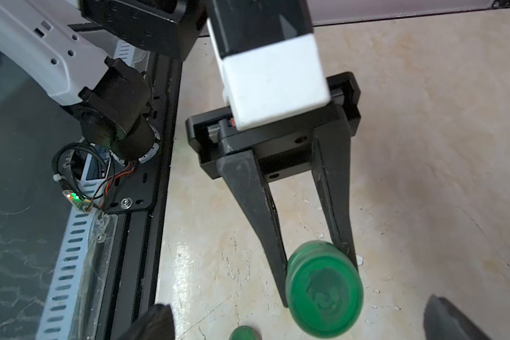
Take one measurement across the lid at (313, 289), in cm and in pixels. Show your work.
Physical span ≈ 3.4 cm
Opposite edges: (285, 289), (363, 289)
Apparent span = 363 - 285 = 78 px
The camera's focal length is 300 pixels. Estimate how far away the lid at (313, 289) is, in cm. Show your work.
Depth = focal length × physical span / apparent span = 300 × 3.4 / 78 = 13.1 cm
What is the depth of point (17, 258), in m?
0.40
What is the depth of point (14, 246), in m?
0.41
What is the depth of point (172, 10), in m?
0.21
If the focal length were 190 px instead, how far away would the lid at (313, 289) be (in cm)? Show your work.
Depth = focal length × physical span / apparent span = 190 × 3.4 / 78 = 8.3 cm
